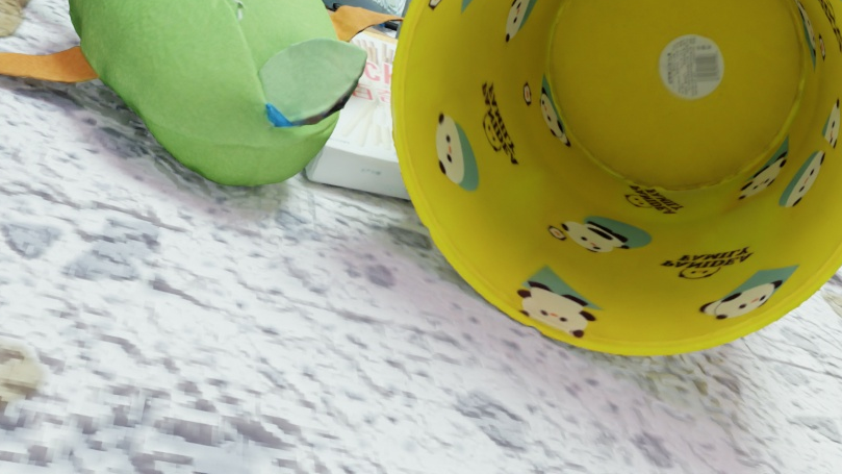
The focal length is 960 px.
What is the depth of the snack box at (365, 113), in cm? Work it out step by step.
Endpoints: (369, 31), (369, 193)
Physical span ~ 9.7 cm
Apparent span = 193 - 31 = 162 px
Depth = focal length * physical span / apparent span = 960 * 9.7 / 162 = 57.5 cm
